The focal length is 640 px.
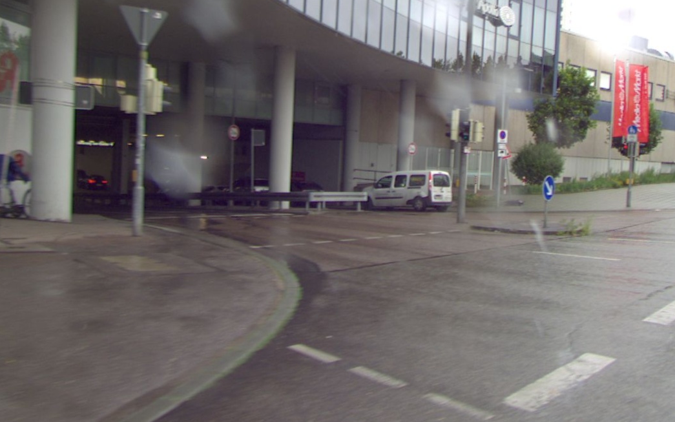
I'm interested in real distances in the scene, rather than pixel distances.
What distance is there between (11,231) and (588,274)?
9026 mm

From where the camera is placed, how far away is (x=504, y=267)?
937cm

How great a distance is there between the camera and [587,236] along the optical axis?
14.0m

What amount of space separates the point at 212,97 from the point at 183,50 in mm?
5082

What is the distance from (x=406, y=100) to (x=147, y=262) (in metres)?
25.0

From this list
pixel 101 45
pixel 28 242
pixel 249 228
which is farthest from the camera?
pixel 101 45

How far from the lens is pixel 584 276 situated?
874 centimetres

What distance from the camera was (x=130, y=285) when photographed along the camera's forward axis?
7.09m

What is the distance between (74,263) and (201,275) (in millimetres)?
1681

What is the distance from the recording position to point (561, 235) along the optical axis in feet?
47.5

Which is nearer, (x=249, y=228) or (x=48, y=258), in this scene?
(x=48, y=258)

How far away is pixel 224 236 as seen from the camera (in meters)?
12.9

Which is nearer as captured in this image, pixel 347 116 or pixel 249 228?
pixel 249 228

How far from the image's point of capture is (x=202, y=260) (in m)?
8.96

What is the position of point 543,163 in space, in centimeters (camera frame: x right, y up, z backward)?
(1189, 267, -3663)

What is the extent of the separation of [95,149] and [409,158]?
50.2 metres

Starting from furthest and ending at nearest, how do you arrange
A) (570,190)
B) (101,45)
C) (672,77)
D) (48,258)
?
(672,77), (570,190), (101,45), (48,258)

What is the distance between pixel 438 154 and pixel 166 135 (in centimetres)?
2328

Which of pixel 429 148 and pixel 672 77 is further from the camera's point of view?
pixel 672 77

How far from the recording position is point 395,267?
29.8 feet

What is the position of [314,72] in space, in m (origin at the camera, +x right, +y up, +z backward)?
(-1.14, 6.69, -32.04)

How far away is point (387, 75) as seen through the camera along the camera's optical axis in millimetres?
31856

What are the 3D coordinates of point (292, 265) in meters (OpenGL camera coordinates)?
(-0.62, -0.73, -8.96)
